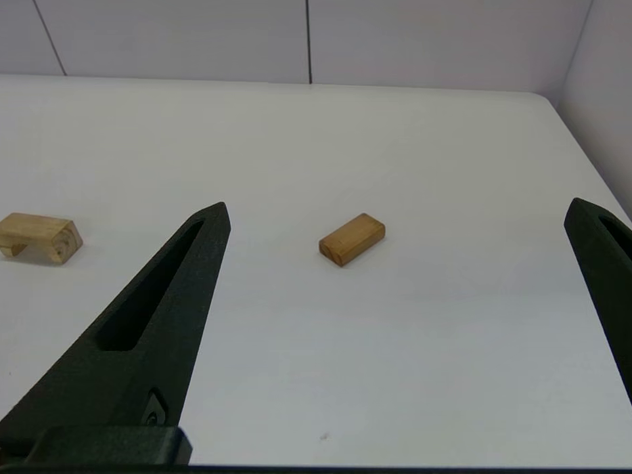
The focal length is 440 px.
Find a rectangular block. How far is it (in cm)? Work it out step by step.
Position in the image: (352, 239)
Opposite edges: (325, 257), (379, 221)
Apparent size = sqrt((379 - 325)**2 + (257 - 221)**2) = 65 px
Physical size ~ 6.1 cm
Distance = focal length * physical size / apparent size = 440 * 6.1 / 65 = 41.3 cm
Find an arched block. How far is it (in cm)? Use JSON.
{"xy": [35, 238], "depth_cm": 35.6}
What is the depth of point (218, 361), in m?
0.307
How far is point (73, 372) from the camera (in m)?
0.071
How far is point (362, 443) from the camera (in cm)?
26.5
